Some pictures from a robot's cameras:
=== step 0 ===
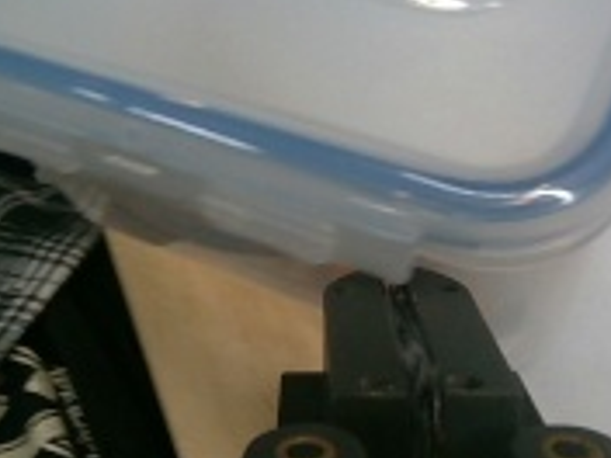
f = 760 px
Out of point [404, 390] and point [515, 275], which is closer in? point [404, 390]
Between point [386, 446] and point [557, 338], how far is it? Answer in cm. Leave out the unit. 7.7
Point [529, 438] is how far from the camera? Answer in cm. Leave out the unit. 7.4
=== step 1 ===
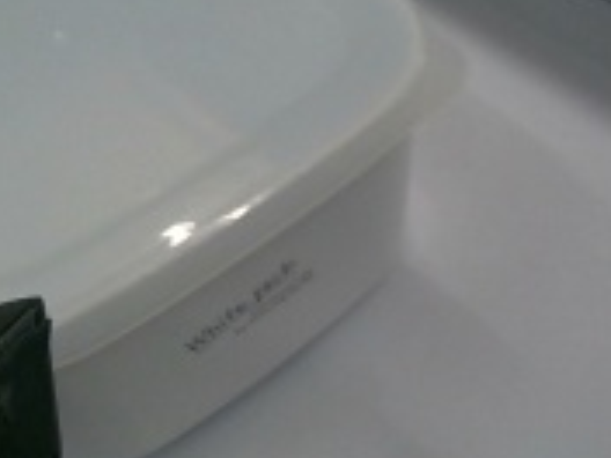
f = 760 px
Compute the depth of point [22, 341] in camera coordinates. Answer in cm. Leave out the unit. 8.3
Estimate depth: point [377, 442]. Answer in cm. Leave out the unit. 16.3
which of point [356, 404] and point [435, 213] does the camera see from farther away point [435, 213]
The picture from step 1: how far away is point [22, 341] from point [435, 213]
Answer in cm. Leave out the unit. 13.5
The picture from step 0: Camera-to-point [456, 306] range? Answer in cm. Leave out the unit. 10.1
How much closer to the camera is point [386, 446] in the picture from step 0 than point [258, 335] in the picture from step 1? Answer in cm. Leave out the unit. 8.8
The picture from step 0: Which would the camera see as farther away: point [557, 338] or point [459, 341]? point [557, 338]
